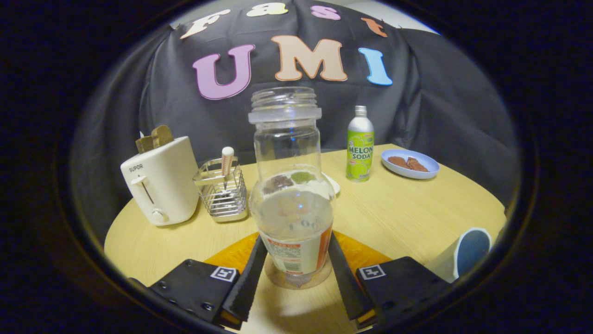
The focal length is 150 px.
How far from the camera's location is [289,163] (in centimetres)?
8.2

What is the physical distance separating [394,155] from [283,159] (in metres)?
0.48

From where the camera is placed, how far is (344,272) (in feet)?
0.25

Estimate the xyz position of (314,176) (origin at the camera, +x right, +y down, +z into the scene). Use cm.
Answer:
(0.8, 0.3, 9.0)

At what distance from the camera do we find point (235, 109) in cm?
49.8

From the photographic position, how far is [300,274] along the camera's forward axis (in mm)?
119

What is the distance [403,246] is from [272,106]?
22.8 cm

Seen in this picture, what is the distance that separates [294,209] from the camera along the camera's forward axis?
0.274 ft

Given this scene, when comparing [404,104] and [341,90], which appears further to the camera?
[404,104]

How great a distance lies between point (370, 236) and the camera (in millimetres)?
173

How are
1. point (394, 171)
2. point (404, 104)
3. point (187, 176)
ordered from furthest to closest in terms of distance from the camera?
point (404, 104) > point (394, 171) > point (187, 176)

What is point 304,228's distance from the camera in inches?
3.38

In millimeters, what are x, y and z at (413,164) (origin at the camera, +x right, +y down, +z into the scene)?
(321, -27, 348)

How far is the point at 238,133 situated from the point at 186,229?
45.6 centimetres

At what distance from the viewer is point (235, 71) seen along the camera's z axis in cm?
42.4

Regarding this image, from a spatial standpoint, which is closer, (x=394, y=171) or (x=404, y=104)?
(x=394, y=171)

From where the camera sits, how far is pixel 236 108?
49.8cm

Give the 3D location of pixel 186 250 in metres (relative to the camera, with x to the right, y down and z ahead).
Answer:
(-0.177, 0.137, 0.150)

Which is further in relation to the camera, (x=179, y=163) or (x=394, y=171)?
(x=394, y=171)

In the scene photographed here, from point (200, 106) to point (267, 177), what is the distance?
610 mm

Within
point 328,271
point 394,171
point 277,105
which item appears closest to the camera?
point 277,105

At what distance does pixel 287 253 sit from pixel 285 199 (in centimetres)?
5.0

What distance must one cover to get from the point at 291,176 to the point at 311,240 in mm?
49
